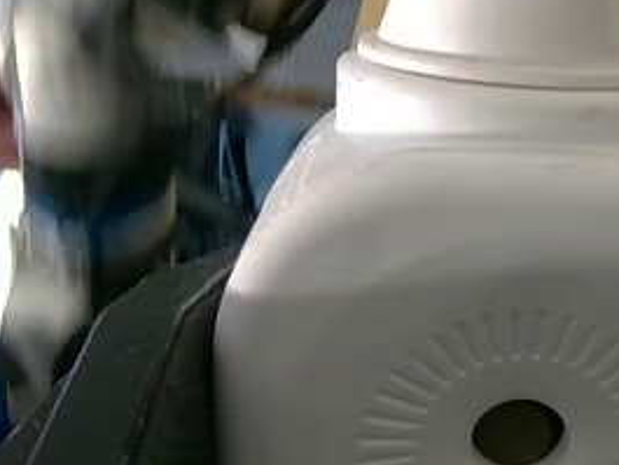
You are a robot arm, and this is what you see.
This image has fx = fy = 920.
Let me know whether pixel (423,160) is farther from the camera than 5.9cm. yep
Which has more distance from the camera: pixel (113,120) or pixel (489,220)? pixel (113,120)
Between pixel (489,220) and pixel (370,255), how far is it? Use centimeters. approximately 1.0cm
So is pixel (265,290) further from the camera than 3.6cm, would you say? yep
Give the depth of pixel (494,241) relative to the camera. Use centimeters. approximately 7.3cm
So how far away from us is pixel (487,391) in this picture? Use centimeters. approximately 7.9cm
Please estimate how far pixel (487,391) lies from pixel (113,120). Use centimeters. approximately 28.0cm
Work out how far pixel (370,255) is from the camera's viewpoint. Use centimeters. approximately 7.5cm
